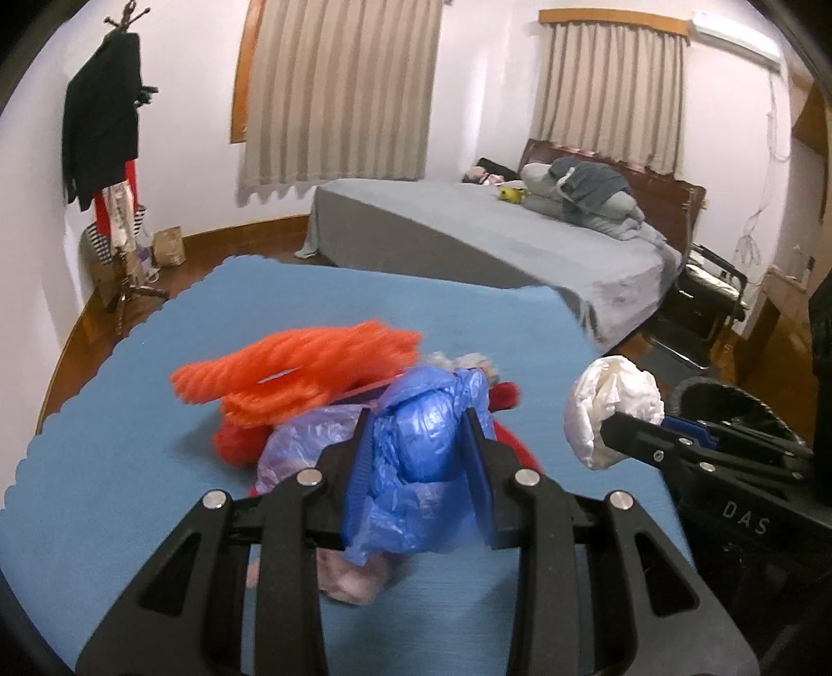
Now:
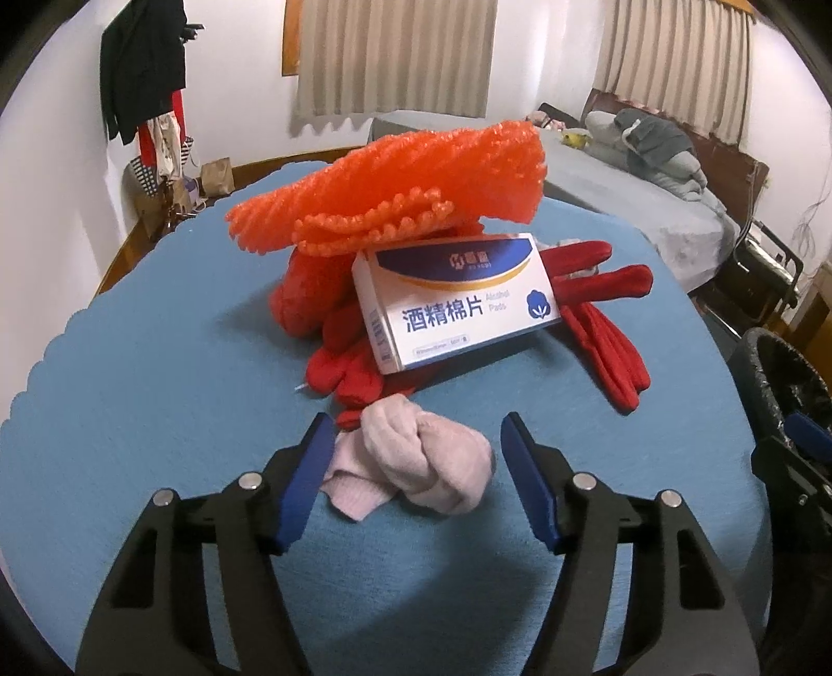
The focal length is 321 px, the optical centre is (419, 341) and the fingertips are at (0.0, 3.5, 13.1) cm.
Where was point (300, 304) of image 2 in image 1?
[235, 450]
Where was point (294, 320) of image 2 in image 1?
[232, 459]
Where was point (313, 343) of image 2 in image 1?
[253, 474]
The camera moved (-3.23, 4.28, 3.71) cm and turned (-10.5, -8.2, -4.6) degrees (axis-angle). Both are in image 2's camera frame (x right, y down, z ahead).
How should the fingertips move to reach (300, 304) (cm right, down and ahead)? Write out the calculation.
Match in image 1: (235, 450)
Lens distortion: too large to triangulate
Depth by eye: about 14.6 cm
Right of the camera: about -5.7 cm
Down from the camera: about -1.8 cm
From the fingertips = (right, down, depth) - fingertips = (-5.7, -1.8, 14.6) - (0.0, 3.5, 13.1) = (-5.7, -5.3, 1.5) cm
Would closing now pinch that exact spot? no
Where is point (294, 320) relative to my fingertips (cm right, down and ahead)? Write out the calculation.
Match in image 1: (232, 459)
Lens distortion: too large to triangulate
Depth by eye: about 15.5 cm
Right of the camera: about -6.4 cm
Down from the camera: about -1.1 cm
From the fingertips = (right, down, depth) - fingertips = (-6.4, -1.1, 15.5) - (0.0, 3.5, 13.1) = (-6.4, -4.6, 2.4) cm
Would closing now pinch that exact spot? no
